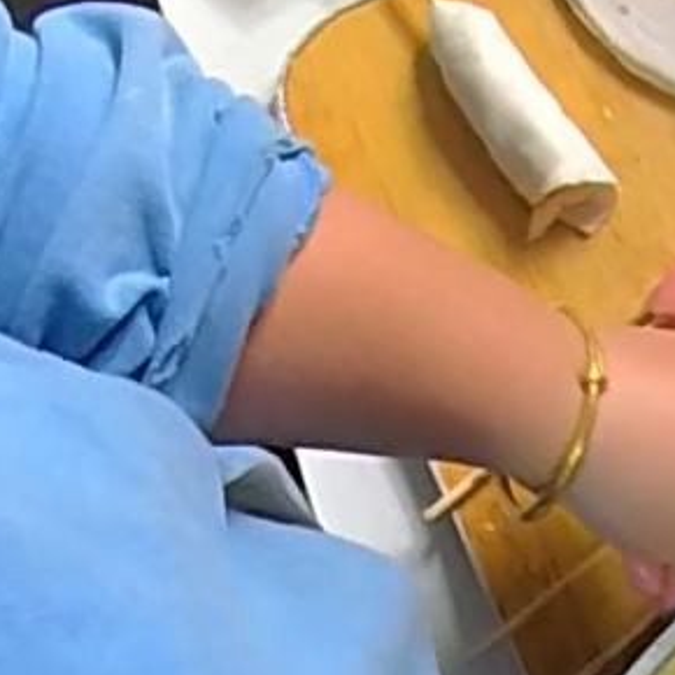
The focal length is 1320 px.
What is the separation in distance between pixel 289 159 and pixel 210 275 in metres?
0.039

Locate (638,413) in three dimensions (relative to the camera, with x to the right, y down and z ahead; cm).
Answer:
(7.8, 2.0, 34.3)

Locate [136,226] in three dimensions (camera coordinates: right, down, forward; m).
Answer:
(-0.043, -0.024, 0.288)

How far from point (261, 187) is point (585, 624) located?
0.208 metres

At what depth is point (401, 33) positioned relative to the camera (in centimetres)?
48.7

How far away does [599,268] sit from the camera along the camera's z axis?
1.517 feet

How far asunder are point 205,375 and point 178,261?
1.07 inches

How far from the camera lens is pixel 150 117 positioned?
0.294m

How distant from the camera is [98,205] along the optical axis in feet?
0.927

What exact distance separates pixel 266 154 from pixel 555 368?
0.092 m

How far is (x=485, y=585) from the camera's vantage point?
0.453 m

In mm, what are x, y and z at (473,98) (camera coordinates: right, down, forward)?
(47, -83, 451)

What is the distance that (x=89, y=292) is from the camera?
0.283m

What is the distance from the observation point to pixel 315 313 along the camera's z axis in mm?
311

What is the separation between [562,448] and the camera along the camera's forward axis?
341 millimetres

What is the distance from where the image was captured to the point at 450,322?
32.2cm

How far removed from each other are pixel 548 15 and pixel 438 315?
20.2 cm
